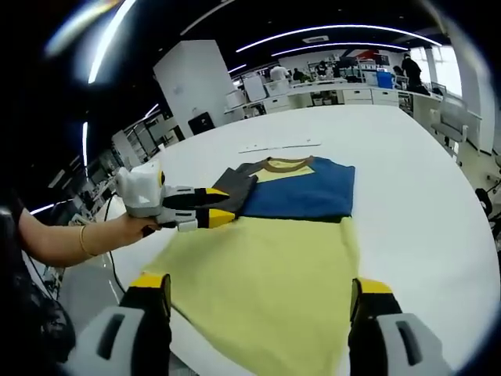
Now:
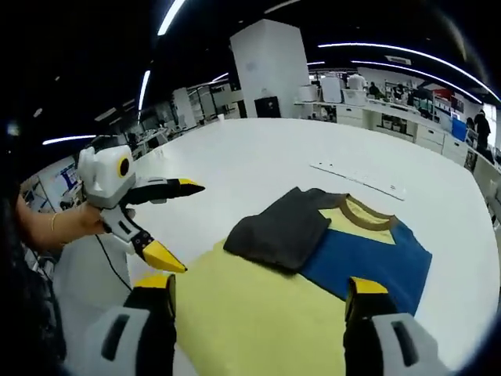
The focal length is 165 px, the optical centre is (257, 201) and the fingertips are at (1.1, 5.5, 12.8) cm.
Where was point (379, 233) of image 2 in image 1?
[299, 170]
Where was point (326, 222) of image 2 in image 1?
[253, 179]
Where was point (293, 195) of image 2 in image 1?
[227, 174]
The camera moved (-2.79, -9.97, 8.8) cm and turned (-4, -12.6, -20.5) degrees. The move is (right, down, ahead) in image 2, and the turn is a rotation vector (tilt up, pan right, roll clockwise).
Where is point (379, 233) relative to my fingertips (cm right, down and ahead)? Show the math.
Match in image 1: (299, 170)
Lens distortion: too large to triangulate
Depth ≈ 23.8 cm
Right of the camera ≈ 22.1 cm
Down from the camera ≈ 5.9 cm
From the fingertips = (right, down, depth) - fingertips = (22.1, 5.9, 23.8) - (1.1, 5.5, 12.8) = (21.0, 0.4, 11.0) cm
Would the fingertips close on that exact spot? no
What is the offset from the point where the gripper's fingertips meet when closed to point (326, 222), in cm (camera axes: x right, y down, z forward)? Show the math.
Match in image 1: (253, 179)
Lens distortion: small
With the camera's turn undone = (253, 179) rotated by (4, 12.6, 20.5) degrees = (300, 173)
Shift in y = 173 - 222 = -49 px
Pixels from centre = 173 - 201 = -28 px
Depth = (focal length * move down - pixels from centre * move ahead) / shift = (165 * (-9.97) - (-28) * 8.8) / (-49) = (-1645.05 - (-246.4)) / (-49) = -1398.65 / (-49) = 28.5 cm
Right of the camera ≈ 12.6 cm
Down from the camera ≈ 3.9 cm
From the fingertips = (right, down, depth) - fingertips = (12.6, 3.9, 28.5) - (1.1, 5.5, 12.8) = (11.5, -1.6, 15.7) cm
Would the fingertips close on that exact spot? no
